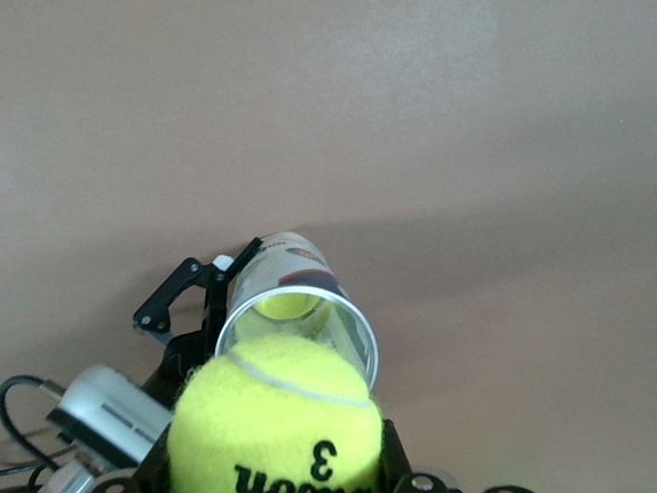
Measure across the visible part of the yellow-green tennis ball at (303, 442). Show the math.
Real size: about 6.0 cm
Edges: (167, 442), (380, 442)
Size in pixels = 380 - 167 = 213 px
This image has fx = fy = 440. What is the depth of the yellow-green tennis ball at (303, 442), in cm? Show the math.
Depth = focal length * real size / size in pixels = 440 * 6.0 / 213 = 12.4 cm
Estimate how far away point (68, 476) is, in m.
0.222
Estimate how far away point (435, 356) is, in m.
0.443
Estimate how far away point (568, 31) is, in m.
0.377
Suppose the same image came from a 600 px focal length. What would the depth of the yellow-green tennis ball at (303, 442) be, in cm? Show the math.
Depth = focal length * real size / size in pixels = 600 * 6.0 / 213 = 16.9 cm
